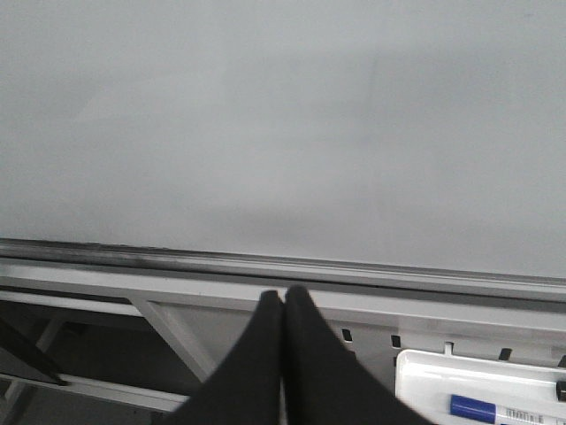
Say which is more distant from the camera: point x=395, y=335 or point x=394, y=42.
point x=395, y=335

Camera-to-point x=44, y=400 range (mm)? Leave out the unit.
1230

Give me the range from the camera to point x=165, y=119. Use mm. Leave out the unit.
216

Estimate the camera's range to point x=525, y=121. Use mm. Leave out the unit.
174

